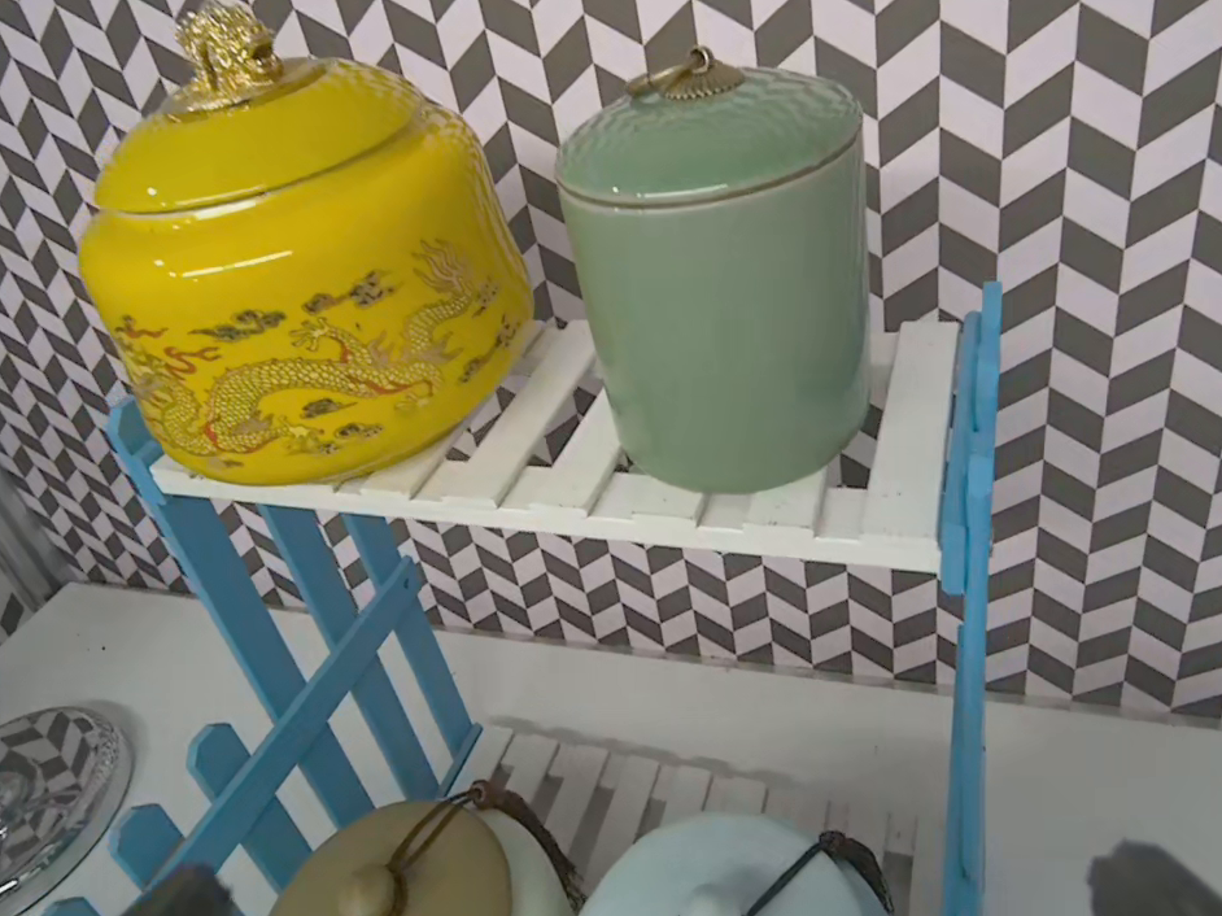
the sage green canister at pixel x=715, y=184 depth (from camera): 193 mm
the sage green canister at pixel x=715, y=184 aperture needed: 71 mm
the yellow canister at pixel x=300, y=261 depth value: 233 mm
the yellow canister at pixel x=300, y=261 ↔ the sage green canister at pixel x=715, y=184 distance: 114 mm
